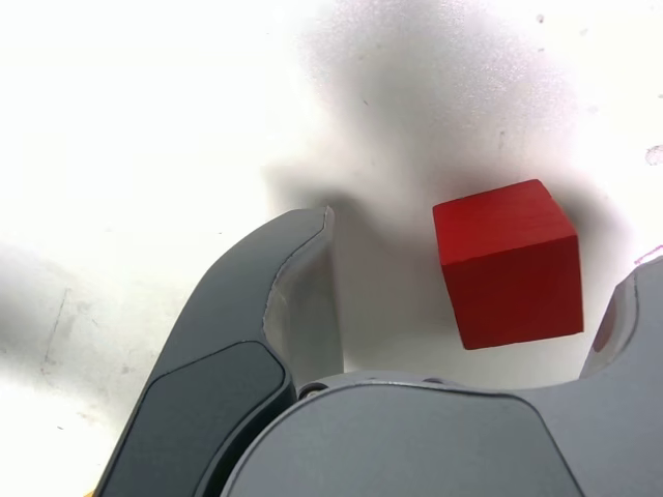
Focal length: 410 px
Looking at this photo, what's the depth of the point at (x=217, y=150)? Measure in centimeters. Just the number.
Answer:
16.0
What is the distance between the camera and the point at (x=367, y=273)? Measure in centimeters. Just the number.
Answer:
18.3
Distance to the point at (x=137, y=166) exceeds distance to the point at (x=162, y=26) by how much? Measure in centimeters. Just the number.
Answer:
3.1
